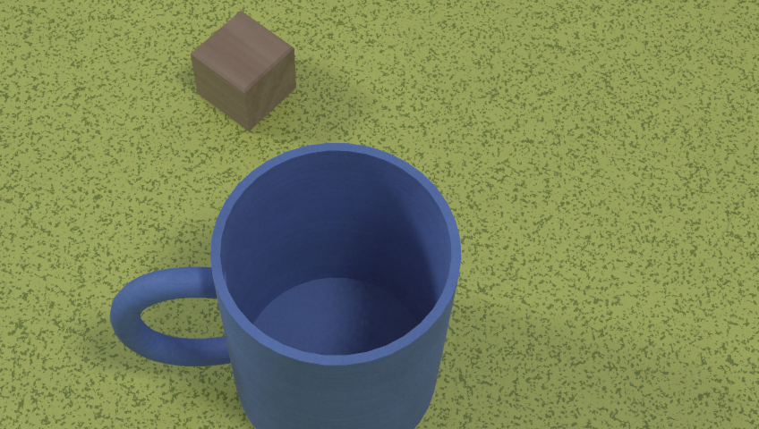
* **point (244, 125) depth from viewpoint (centimeters):** 48.3
* **the block located at (244, 70) depth from viewpoint (centimeters):** 46.4
* **point (306, 105) depth from viewpoint (centimeters):** 49.3
* **the mug located at (319, 290) depth from viewpoint (centimeters):** 44.6
* **point (609, 357) depth from viewpoint (centimeters):** 44.1
* **point (212, 288) depth from viewpoint (centimeters):** 36.0
* **camera-to-point (264, 149) distance (centimeters):** 48.2
* **point (270, 209) depth (centimeters):** 38.6
